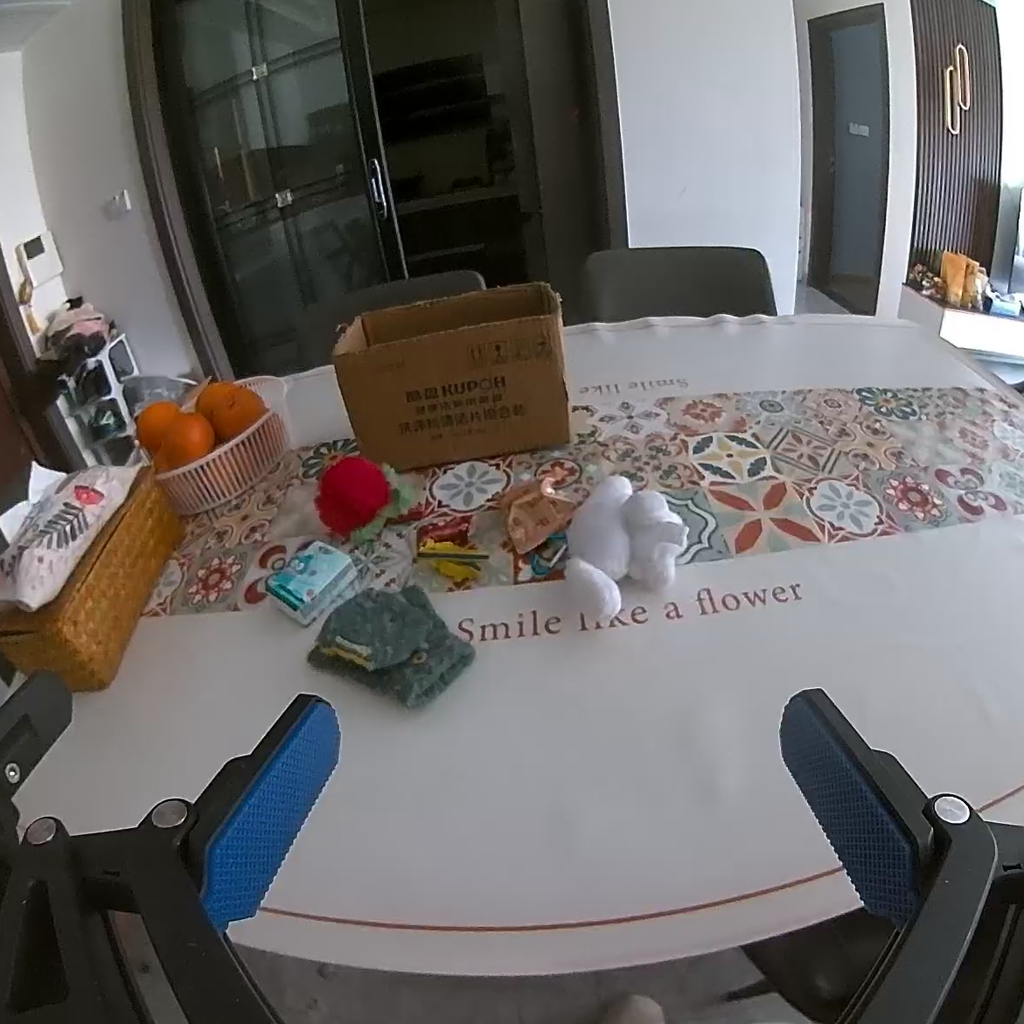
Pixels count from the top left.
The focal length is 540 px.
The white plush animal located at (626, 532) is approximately 9.5 cm in width.
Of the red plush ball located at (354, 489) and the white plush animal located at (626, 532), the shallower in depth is the white plush animal.
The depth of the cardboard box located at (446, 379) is 50.8 cm.
